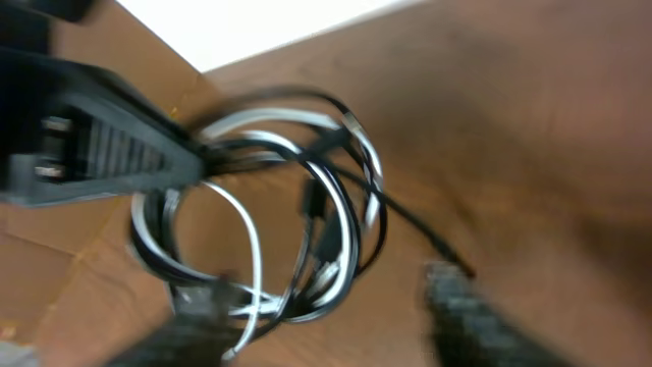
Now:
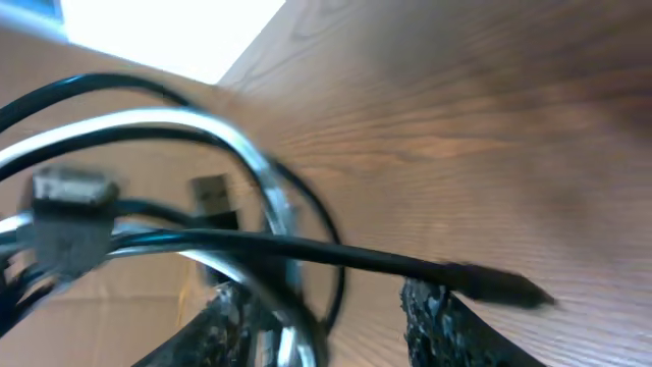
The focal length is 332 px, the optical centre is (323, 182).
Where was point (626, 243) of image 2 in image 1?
[487, 287]
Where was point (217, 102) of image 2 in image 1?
[199, 89]
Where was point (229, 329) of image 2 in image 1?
on the gripper
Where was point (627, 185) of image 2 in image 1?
[498, 253]
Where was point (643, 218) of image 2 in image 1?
[500, 274]
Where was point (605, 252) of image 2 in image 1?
[475, 290]
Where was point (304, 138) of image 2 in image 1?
hidden
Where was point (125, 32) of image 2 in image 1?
out of view
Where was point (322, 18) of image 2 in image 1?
[332, 69]
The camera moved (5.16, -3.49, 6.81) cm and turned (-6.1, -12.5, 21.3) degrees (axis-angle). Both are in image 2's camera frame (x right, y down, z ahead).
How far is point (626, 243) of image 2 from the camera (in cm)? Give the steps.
In image 1: (487, 287)
Lens distortion: small
Corrected for the turn = (487, 287) rotated by (6.1, 12.5, -21.3) degrees = (610, 174)
Parallax in y = 174 − 243 = -69 px
Pixels from centre = 174 − 182 = -8 px
Depth = (focal length × move down − pixels from centre × move ahead) ÷ parallax = (332 × (-3.49) − (-8) × 6.81) ÷ (-69) = (-1158.68 − (-54.48)) ÷ (-69) = -1104.2 ÷ (-69) = 16.0 cm
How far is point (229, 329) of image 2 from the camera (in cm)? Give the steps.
In image 1: it moves with the camera, so can't triangulate
Estimated depth ≈ 7.1 cm
